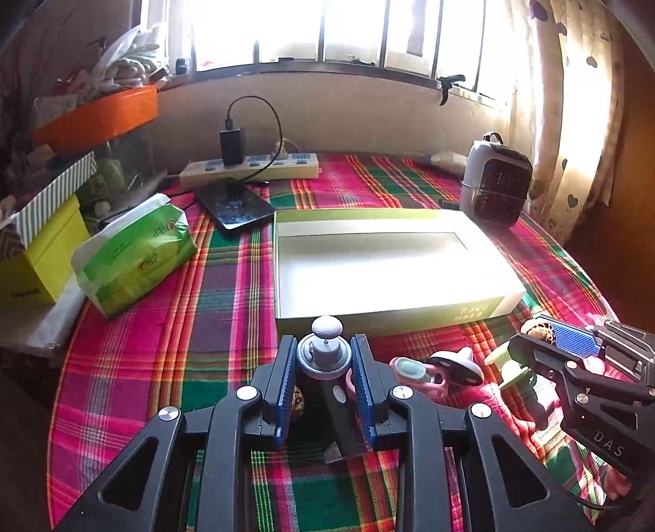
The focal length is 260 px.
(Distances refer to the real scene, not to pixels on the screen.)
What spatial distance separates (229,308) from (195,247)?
3.85 inches

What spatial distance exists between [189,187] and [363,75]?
428 mm

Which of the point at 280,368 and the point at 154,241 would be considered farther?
the point at 154,241

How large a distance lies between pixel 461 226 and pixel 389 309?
0.202 meters

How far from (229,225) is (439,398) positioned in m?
0.279

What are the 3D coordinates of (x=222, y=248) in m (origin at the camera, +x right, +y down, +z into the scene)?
(-0.118, -0.020, 0.276)

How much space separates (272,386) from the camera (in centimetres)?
7.9

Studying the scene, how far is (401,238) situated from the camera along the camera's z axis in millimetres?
304

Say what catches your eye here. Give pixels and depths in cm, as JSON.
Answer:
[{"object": "green suction cup", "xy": [508, 365], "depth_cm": 15.6}, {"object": "green-and-white box", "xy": [387, 264], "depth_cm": 26.9}, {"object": "grey suction-cup knob", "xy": [324, 353], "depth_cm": 9.8}, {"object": "green tissue pack", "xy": [133, 255], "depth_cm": 20.6}]

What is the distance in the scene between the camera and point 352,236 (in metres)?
0.298

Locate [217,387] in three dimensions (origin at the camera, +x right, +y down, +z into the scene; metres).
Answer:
(-0.079, 0.087, 0.161)

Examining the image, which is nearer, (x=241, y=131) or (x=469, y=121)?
(x=241, y=131)

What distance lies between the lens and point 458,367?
0.149m

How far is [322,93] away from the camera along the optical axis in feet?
1.550

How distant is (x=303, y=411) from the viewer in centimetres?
15.4

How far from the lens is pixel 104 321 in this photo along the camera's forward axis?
0.608 feet

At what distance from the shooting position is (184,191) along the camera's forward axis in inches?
15.42

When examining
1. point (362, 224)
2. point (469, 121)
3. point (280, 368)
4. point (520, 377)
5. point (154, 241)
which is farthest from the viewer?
point (469, 121)
